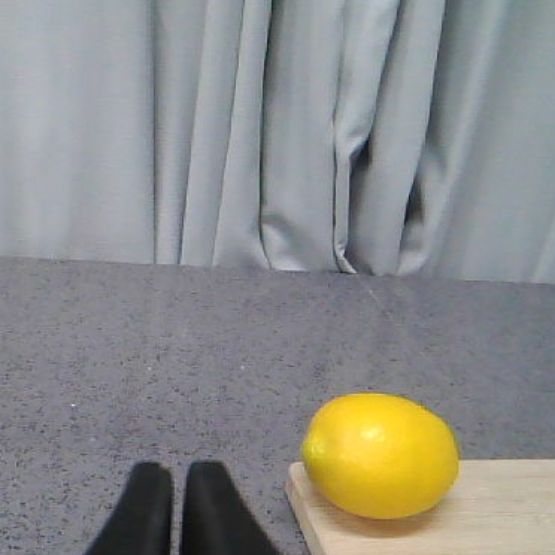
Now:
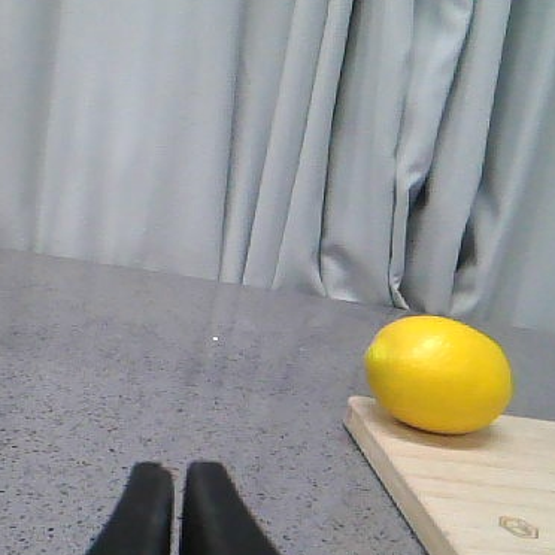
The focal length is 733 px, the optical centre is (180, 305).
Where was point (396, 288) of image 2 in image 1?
[341, 254]
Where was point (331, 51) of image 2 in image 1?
[257, 8]
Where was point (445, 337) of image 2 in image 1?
[385, 426]
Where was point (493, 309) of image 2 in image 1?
[441, 264]
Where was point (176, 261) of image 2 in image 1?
[107, 248]
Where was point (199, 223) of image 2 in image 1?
[127, 206]
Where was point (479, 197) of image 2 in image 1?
[425, 152]
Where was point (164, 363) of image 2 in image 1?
[94, 424]
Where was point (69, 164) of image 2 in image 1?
out of view
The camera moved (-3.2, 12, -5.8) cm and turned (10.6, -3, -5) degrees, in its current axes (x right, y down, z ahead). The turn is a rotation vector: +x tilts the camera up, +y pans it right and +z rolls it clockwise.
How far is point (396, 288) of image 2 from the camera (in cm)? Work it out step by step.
In image 1: (341, 254)
Lens distortion: small
Without the rotation = (341, 254) rotated by (-10.6, 3, 5) degrees = (381, 406)
Disparity in y = 406 − 288 = 118 px
Pixels from centre = 406 − 305 = 101 px
Depth = (focal length × move down − pixels from centre × move ahead) / disparity = (733 × 12 − 101 × (-5.8)) / 118 = (8796 − (-585.8)) / 118 = 9381.8 / 118 = 79.5 cm
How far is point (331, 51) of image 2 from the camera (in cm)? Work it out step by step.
In image 1: (257, 8)
Lens distortion: small
Without the rotation = (257, 8) rotated by (-10.6, 3, 5) degrees = (310, 164)
Disparity in y = 164 − 51 = 113 px
Pixels from centre = 164 − 305 = -141 px
Depth = (focal length × move down − pixels from centre × move ahead) / disparity = (733 × 12 − (-141) × (-5.8)) / 113 = (8796 − 817.8) / 113 = 7978.2 / 113 = 70.6 cm
